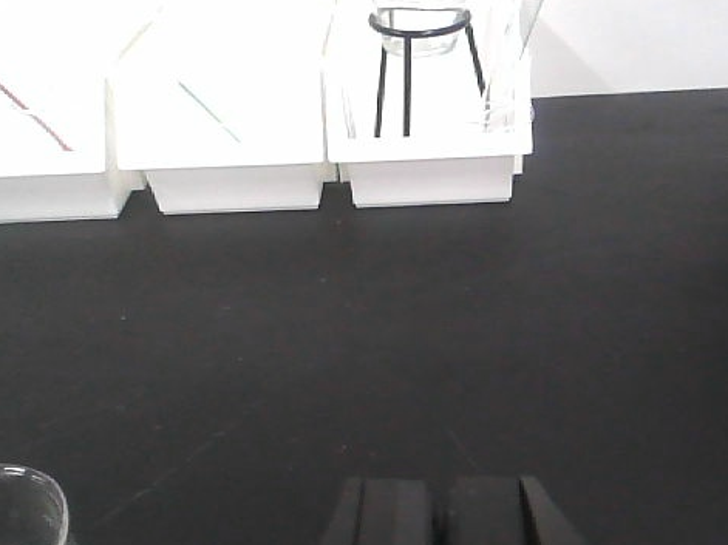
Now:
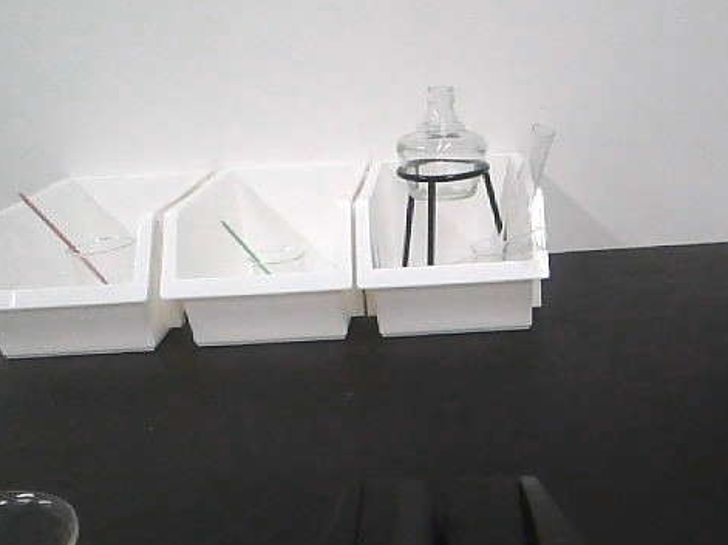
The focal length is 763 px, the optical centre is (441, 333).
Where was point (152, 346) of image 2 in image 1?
[115, 213]
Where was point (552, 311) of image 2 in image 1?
[533, 176]
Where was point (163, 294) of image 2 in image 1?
[121, 164]
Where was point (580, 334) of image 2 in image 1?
[560, 208]
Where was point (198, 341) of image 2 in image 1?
[163, 210]
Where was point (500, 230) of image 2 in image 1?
[482, 93]
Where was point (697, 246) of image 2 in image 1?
[688, 93]
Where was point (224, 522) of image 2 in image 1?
[208, 430]
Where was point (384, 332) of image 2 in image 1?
[358, 203]
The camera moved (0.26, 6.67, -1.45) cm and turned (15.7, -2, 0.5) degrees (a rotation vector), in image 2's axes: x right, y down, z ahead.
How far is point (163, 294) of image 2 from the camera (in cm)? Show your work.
Match in image 1: (121, 164)
Lens distortion: small
With the camera's turn undone = (121, 164) rotated by (-15.7, 2, -0.5) degrees = (158, 379)
Disparity in y = 379 − 294 = 85 px
Pixels from centre = 379 − 333 = 46 px
Depth = (focal length × move down − pixels from centre × move ahead) ÷ disparity = (763 × 6.67 − 46 × (-1.45)) ÷ 85 = (5089.21 − (-66.7)) ÷ 85 = 5155.91 ÷ 85 = 60.7 cm
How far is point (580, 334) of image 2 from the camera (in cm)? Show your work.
Match in image 1: (560, 208)
Lens distortion: small
With the camera's turn undone = (560, 208) rotated by (-15.7, 2, -0.5) degrees = (586, 417)
Disparity in y = 417 − 334 = 83 px
Pixels from centre = 417 − 333 = 84 px
Depth = (focal length × move down − pixels from centre × move ahead) ÷ disparity = (763 × 6.67 − 84 × (-1.45)) ÷ 83 = (5089.21 − (-121.8)) ÷ 83 = 5211.01 ÷ 83 = 62.8 cm
